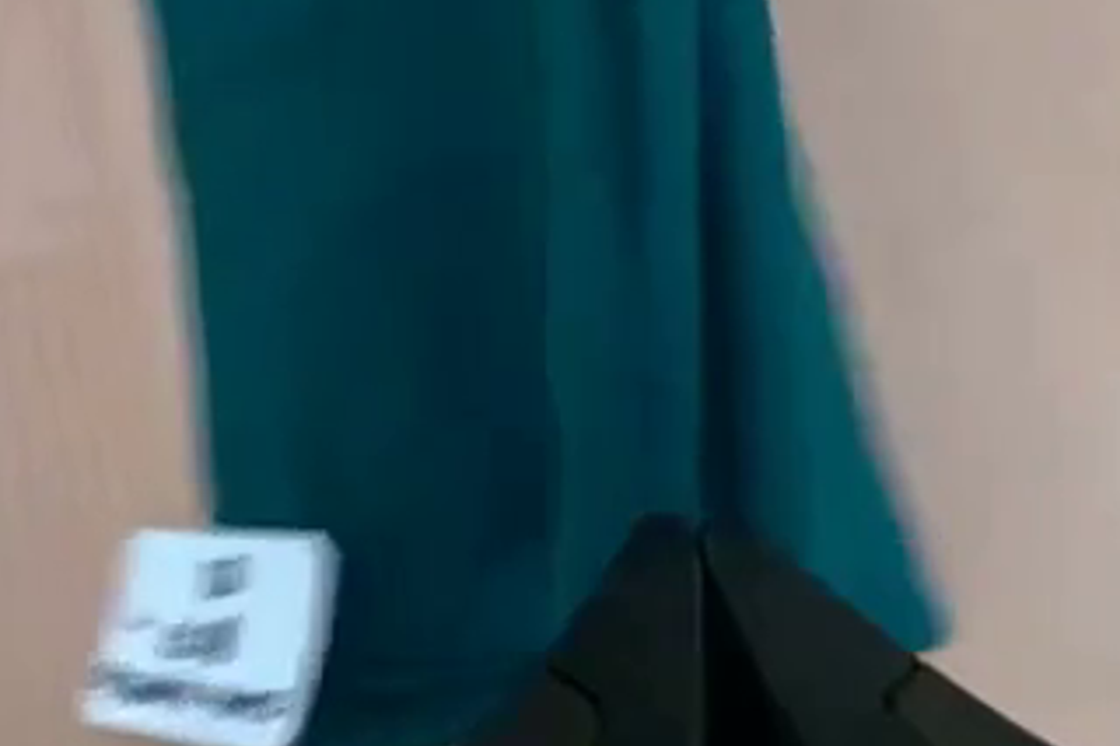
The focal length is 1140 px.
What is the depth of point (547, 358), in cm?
21.9
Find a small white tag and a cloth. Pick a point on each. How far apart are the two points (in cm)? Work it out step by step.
Small white tag: pixel (218, 625), depth ≈ 20.3 cm
Cloth: pixel (512, 320), depth ≈ 22.1 cm
Gap across the image ≈ 7.6 cm
Depth gap = 22.1 − 20.3 = 1.8 cm
Distance = √(gap across the image² + depth gap²) = √(7.6² + 1.8²) = 7.8 cm
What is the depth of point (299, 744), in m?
0.203
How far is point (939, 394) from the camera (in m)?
0.222
